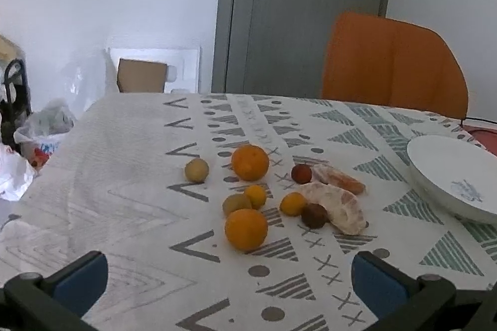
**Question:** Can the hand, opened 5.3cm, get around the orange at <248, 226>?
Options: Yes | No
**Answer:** Yes

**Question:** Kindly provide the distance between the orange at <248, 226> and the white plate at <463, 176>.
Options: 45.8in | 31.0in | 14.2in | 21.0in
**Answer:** 14.2in

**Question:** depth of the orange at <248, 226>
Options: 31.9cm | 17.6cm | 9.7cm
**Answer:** 31.9cm

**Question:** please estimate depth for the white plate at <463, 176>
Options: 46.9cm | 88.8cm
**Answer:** 46.9cm

